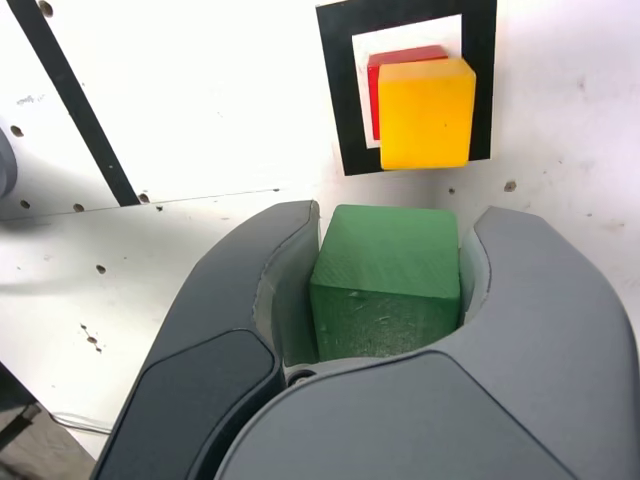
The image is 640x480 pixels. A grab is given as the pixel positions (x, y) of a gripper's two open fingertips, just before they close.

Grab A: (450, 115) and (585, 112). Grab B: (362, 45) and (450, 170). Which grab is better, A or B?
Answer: B

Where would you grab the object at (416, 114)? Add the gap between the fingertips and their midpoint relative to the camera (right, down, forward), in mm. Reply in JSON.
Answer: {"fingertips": [[356, 108], [484, 103]], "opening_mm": 62, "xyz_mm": [51, -67, 194]}

